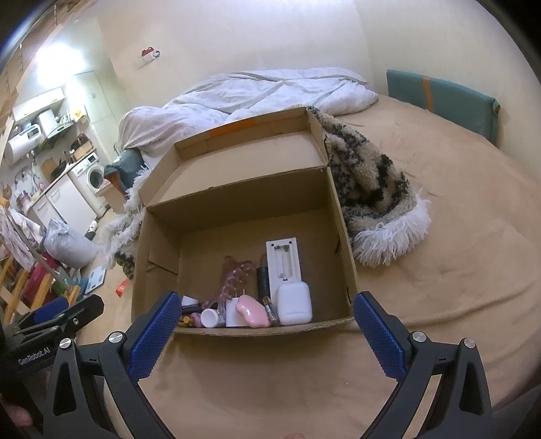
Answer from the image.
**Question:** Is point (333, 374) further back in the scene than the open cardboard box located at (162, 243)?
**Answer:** nope

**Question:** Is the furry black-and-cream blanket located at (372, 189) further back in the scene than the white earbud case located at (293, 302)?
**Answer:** yep

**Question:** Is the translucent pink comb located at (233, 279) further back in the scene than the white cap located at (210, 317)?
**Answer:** yep

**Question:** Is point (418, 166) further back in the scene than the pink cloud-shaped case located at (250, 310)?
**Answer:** yep

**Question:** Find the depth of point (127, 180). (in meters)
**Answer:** 0.514 meters

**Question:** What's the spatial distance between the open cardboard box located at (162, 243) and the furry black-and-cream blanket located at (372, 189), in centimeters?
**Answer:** 35.9 centimeters

